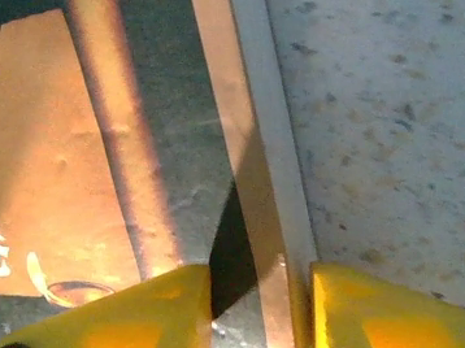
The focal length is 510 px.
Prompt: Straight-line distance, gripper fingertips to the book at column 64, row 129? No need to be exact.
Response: Distance is 5cm.

